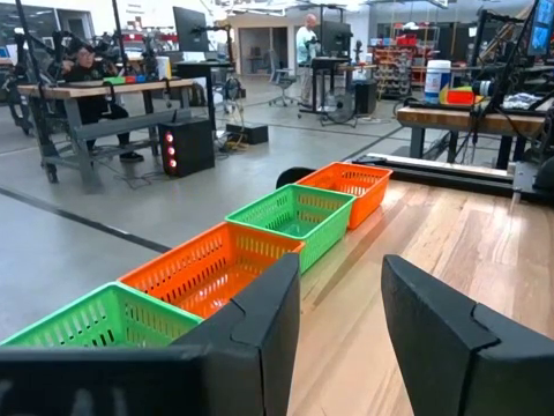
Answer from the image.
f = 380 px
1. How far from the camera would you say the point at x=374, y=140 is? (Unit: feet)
14.4 feet.
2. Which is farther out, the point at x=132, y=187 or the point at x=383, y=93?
The point at x=383, y=93.
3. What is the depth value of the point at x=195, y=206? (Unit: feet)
9.3 feet.
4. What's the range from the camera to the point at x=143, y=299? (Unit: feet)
1.0 feet.
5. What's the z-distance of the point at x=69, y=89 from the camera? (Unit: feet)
9.5 feet.
